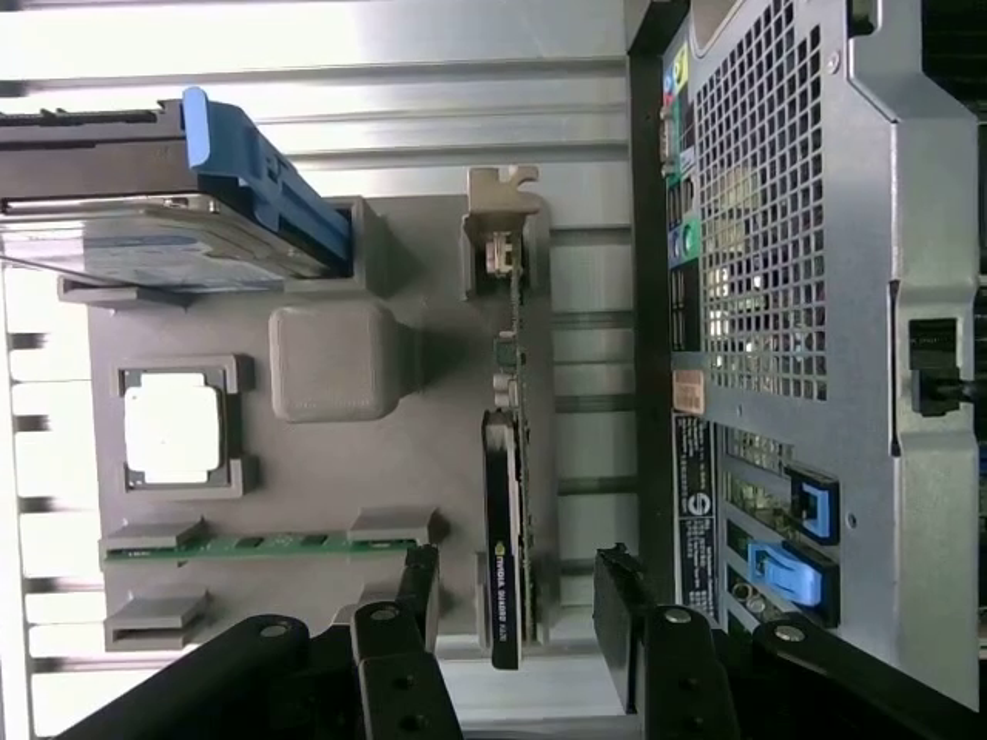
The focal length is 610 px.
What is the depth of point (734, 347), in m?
0.20
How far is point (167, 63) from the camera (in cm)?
28.7
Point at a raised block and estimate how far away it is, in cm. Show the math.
Pixel: (332, 359)
Endpoints: (271, 364), (397, 358)
Apparent span = √((397 − 271)² + (364 − 358)²) = 126 px
True span ≈ 3.0 cm
Distance = focal length × true span ÷ apparent span = 610 × 3.0 ÷ 126 = 14.5 cm
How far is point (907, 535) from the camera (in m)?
0.12
